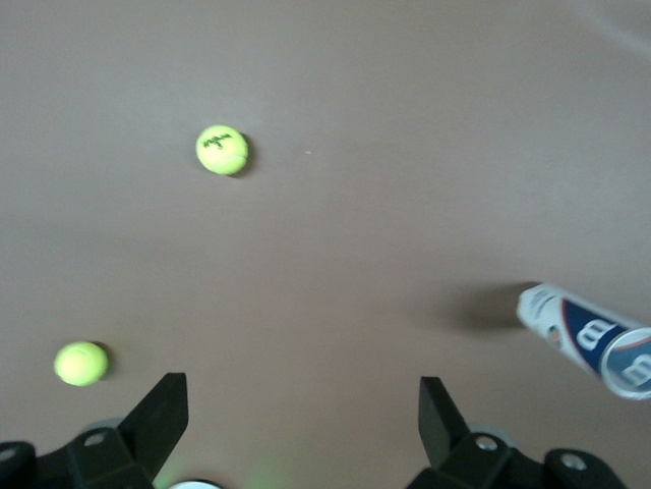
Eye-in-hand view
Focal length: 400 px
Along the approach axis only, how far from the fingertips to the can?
24.4 centimetres.

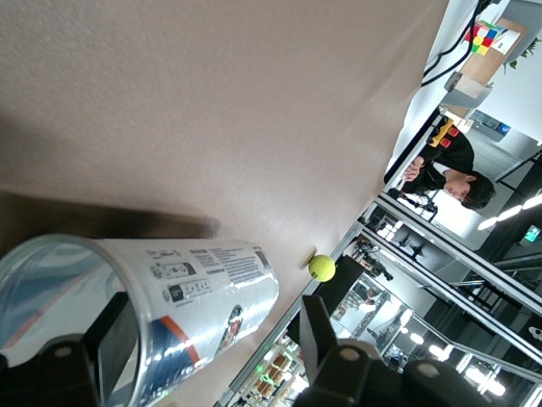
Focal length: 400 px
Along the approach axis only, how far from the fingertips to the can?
0.8 centimetres.

